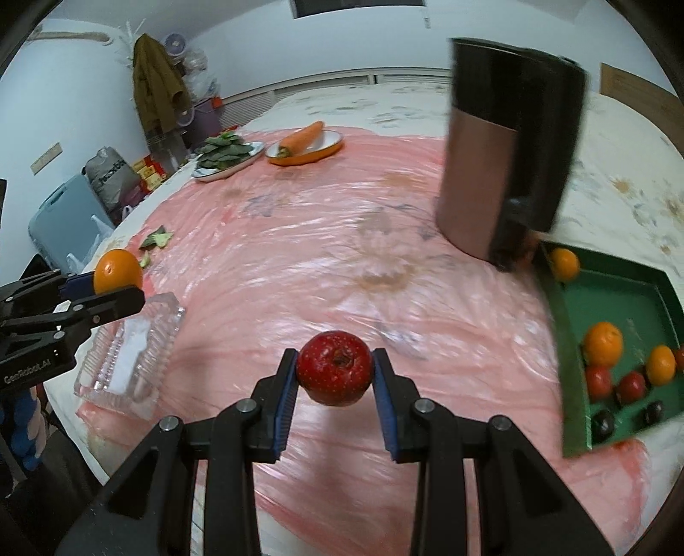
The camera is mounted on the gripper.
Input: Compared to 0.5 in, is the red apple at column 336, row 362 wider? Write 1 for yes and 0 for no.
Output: 1
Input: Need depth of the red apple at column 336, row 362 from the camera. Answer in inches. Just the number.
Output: 3.9
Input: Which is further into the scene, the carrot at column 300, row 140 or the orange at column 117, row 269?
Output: carrot
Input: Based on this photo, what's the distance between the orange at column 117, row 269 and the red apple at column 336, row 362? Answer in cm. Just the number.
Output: 14.6
